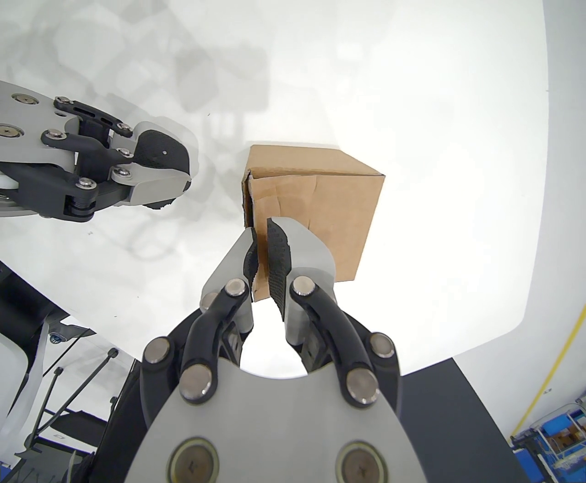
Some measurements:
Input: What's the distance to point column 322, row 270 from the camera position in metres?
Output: The depth is 0.091 metres.
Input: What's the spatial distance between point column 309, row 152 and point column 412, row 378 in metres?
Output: ~1.058 metres
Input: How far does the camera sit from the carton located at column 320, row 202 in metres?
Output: Roughly 0.118 metres.
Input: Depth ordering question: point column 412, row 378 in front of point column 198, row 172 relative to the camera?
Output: No
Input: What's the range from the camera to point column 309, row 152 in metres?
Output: Depth: 0.157 metres.
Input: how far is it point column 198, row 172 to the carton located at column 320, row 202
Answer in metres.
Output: Roughly 0.129 metres in a straight line.
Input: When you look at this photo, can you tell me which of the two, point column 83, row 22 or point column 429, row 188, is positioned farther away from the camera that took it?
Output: It's point column 429, row 188.
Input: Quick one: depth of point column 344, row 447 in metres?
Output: Somewhere near 0.044 metres.
